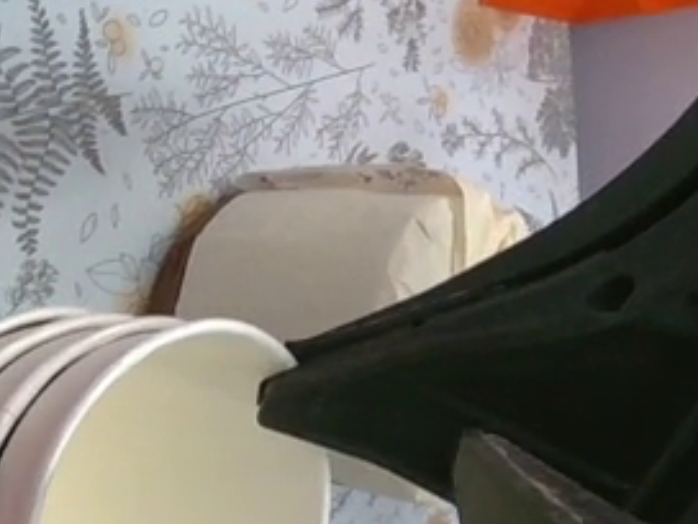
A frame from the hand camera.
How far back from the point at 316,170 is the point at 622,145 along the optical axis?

Taking the point at 316,170 as the reference, the point at 622,145 is farther away by 0.291 m.

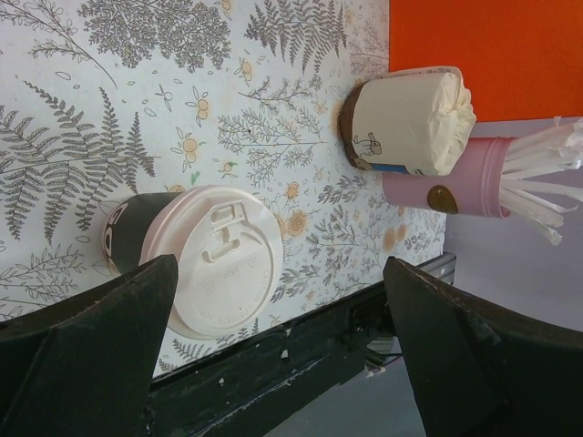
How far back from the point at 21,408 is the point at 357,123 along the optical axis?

Taking the point at 21,408 as the reference, the point at 357,123 is farther away by 0.352 m.

